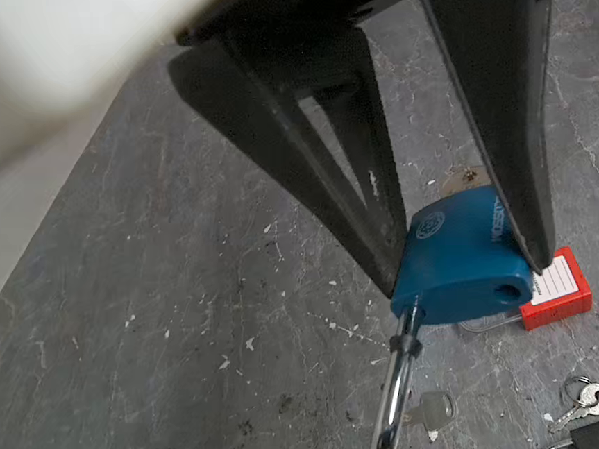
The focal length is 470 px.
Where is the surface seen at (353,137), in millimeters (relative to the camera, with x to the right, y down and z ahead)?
(18, -24, 143)

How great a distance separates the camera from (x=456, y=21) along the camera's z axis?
0.082m

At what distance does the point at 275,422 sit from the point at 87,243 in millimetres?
346

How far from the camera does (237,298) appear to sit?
429 millimetres

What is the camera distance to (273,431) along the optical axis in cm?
33.6

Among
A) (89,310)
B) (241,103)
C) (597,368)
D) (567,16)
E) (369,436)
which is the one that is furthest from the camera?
(89,310)

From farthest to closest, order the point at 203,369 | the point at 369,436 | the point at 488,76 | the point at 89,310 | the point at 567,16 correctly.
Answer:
the point at 89,310
the point at 567,16
the point at 203,369
the point at 369,436
the point at 488,76

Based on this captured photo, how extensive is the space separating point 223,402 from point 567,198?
0.300 m

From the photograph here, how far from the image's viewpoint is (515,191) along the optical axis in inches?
3.74

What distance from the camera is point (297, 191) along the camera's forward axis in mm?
120

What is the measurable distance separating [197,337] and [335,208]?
0.331m

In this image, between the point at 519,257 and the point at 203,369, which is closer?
the point at 519,257

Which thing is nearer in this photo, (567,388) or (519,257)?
(519,257)

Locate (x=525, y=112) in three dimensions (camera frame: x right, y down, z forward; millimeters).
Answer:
(44, -21, 85)

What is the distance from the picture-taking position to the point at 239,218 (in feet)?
1.611

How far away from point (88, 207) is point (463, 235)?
58.9 centimetres

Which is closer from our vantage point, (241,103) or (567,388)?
(241,103)

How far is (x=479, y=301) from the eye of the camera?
0.364 feet

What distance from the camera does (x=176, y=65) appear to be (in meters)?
0.113

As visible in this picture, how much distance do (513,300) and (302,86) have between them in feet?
0.243

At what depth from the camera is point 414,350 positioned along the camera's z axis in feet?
0.390

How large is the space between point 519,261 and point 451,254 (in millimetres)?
19

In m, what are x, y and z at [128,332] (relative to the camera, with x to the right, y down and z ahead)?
(-0.149, 0.094, 0.468)
